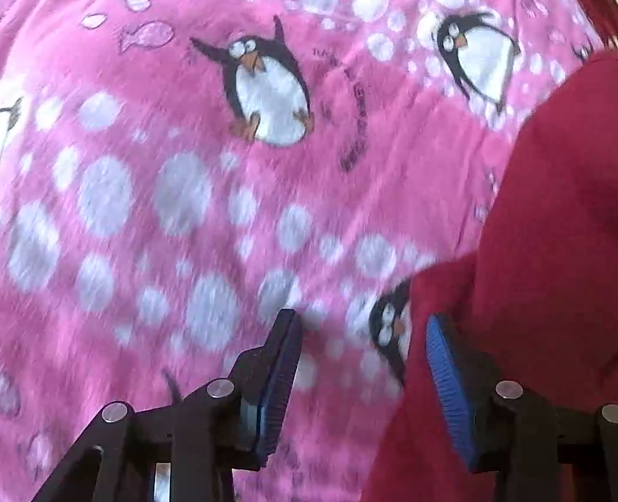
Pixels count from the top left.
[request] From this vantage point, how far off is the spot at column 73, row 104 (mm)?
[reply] ~90 millimetres
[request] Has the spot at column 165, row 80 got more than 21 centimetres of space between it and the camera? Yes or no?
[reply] no
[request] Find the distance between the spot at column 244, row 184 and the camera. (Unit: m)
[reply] ~0.113 metres
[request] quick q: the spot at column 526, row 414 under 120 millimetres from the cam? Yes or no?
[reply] yes
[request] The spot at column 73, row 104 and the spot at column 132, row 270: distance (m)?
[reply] ~0.055 metres
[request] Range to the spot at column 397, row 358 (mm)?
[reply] ~134 millimetres
